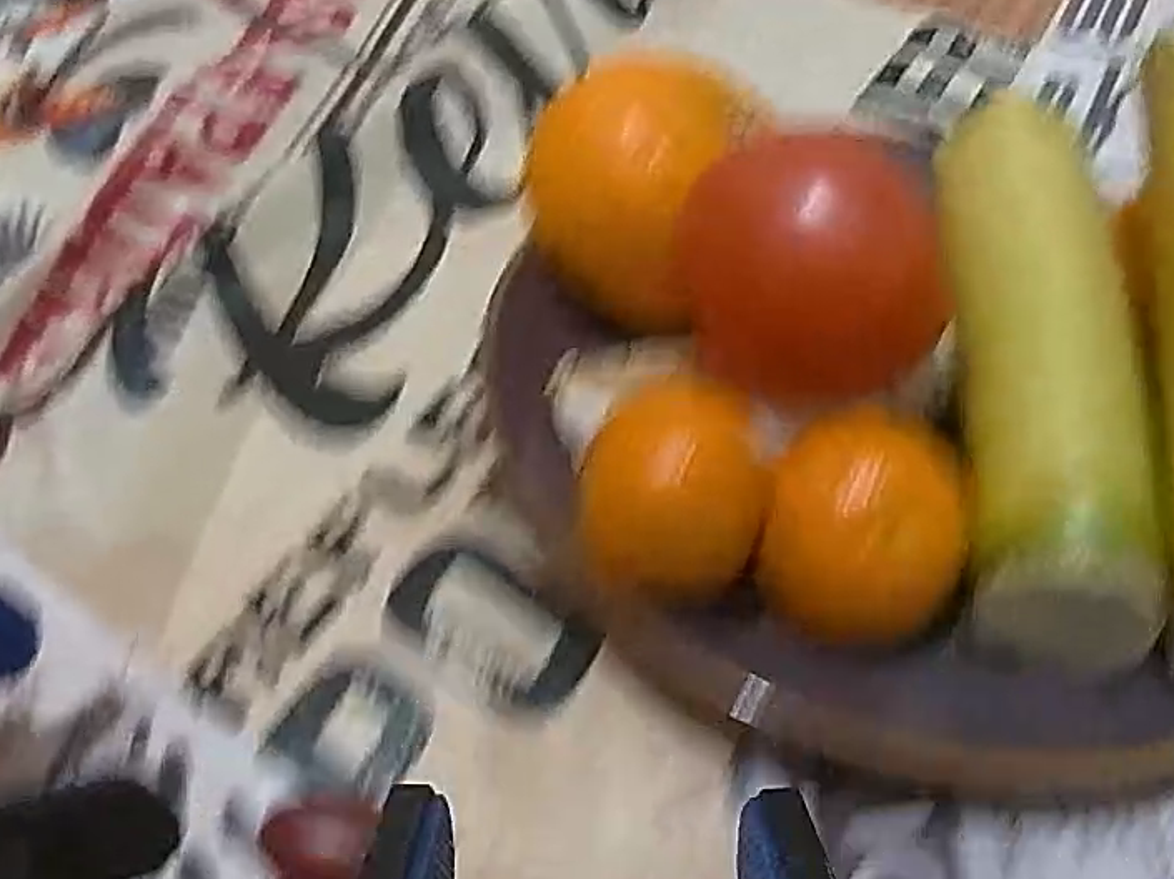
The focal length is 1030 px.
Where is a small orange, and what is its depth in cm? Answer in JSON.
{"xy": [676, 486], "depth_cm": 15.3}
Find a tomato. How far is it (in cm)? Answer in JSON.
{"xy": [805, 247], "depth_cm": 15.7}
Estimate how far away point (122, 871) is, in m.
0.122
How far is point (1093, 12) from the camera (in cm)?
30.8
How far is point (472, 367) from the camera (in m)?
0.235
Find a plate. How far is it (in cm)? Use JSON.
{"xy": [935, 713], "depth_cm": 15.6}
